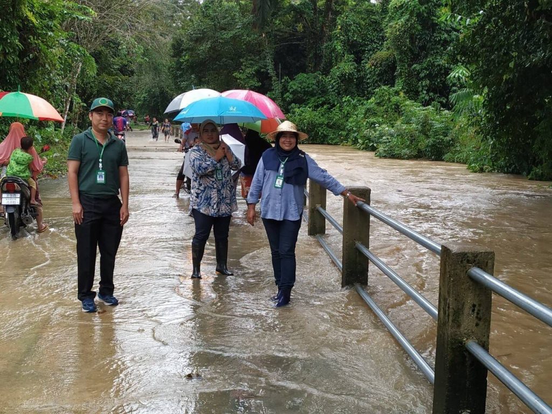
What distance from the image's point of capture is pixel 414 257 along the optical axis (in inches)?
293

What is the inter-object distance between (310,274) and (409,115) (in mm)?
20060

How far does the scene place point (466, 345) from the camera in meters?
3.01

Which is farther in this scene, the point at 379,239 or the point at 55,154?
the point at 55,154

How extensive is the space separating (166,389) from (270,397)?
667 mm

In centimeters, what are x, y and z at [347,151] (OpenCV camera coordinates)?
(337, -261, 2759)

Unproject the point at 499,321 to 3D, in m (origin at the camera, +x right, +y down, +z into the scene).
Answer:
(1.96, 1.01, 5.14)

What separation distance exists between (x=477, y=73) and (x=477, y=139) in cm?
813

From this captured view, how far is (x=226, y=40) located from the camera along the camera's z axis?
38.6 meters

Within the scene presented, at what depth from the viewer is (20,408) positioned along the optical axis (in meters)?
3.47

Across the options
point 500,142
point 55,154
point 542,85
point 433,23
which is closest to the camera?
point 542,85

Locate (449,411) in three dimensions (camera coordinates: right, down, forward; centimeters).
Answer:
(92, 108, 311)

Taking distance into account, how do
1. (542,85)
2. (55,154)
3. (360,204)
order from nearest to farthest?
(360,204)
(542,85)
(55,154)

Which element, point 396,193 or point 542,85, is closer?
point 542,85

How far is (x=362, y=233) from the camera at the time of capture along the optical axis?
18.5 feet

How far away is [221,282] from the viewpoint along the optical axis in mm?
6262

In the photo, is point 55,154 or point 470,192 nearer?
point 470,192

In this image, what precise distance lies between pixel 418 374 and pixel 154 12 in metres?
27.7

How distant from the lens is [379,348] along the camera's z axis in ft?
14.6

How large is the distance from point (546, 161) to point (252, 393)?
9372 mm

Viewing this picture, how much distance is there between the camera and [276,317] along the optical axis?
17.0 feet

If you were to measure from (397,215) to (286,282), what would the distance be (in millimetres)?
5494

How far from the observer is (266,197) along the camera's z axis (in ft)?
17.7
